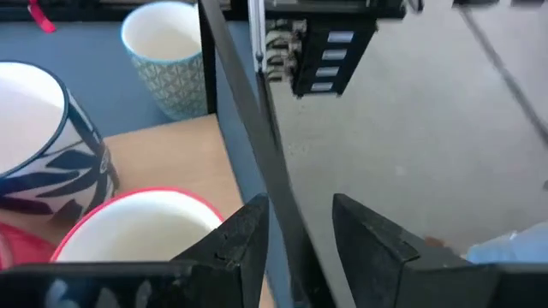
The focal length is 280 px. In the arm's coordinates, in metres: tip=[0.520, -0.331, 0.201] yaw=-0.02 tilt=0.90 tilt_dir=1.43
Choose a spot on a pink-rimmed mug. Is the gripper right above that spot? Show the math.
Pink-rimmed mug: at (137, 227)
Spot straight below the gripper: (297, 211)
Gap right in the picture ≈ -0.076 m
Gap up in the picture ≈ 0.002 m
Picture right, in the arm's axes = (cos(yaw), sin(yaw)) = (cos(-0.02), sin(-0.02)) = (1.000, -0.020)
Picture up, in the arm's axes = (-sin(yaw), cos(yaw)) = (0.020, 1.000)
Move = gap right × picture right + gap up × picture up = -0.076 × (1.000, -0.020) + 0.002 × (0.020, 1.000) = (-0.076, 0.004) m
Target = tip + move = (0.520, -0.331) + (-0.076, 0.004) = (0.444, -0.327) m
Length of the move = √((-0.076)² + 0.004²) = 0.076 m
Lined up (within 0.02 m)? 0.076 ≥ 0.02, so no
